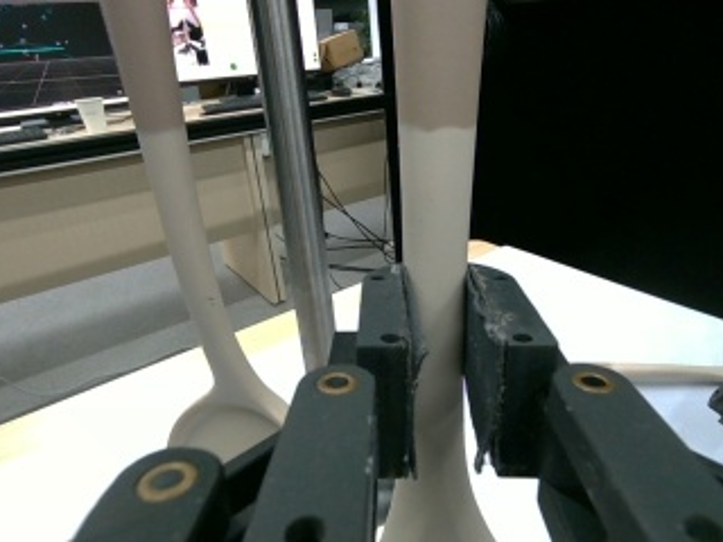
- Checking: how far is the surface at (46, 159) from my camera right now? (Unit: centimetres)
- ~100.1 centimetres
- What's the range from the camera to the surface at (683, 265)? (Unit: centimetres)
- ~110.9 centimetres
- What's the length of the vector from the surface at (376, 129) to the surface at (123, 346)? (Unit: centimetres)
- ~129.8 centimetres
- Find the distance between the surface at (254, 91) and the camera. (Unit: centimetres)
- ~209.7 centimetres
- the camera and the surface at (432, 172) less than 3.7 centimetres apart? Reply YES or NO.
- NO
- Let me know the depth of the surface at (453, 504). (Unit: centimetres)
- ~12.2 centimetres
